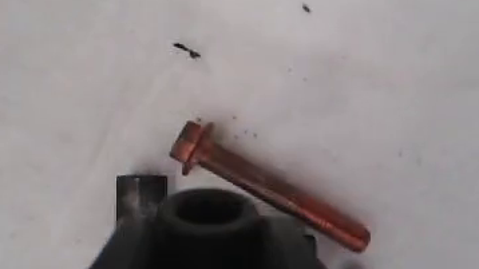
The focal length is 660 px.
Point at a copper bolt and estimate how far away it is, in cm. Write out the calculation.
Location: (196, 149)
Opposite edges: (177, 139), (359, 222)
Span in the image = √((359 - 177)² + (222 - 139)²) = 200 px
Real span ≈ 7.4 cm
Distance from the camera = focal length × real span / span in the image = 660 × 7.4 / 200 = 24.4 cm
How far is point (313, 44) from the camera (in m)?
0.254
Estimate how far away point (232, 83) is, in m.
0.252
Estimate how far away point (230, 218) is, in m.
0.112
